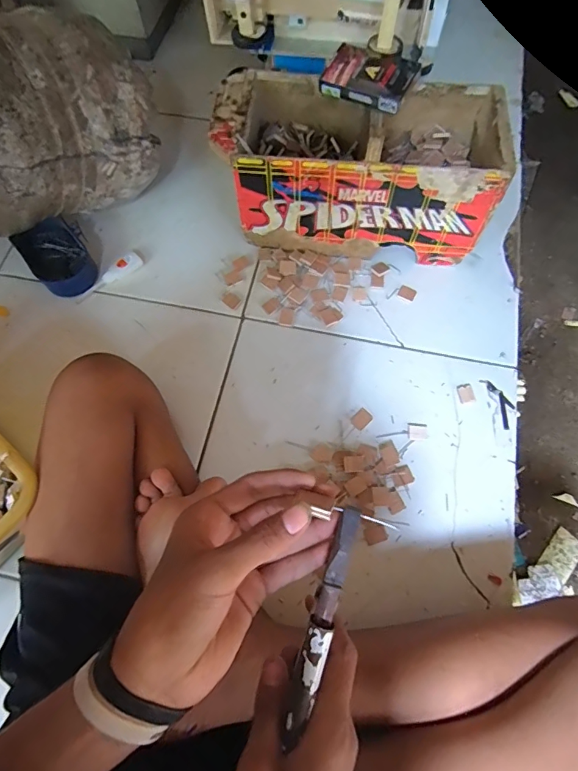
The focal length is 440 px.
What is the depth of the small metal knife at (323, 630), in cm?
26.9
